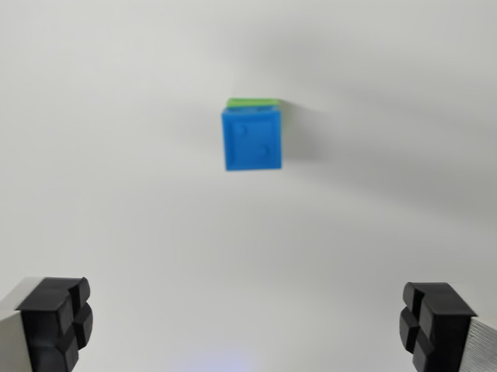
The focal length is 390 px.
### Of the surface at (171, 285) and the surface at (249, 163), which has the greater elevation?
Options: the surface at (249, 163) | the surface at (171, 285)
the surface at (249, 163)

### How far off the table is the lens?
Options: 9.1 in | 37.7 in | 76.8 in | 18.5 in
18.5 in

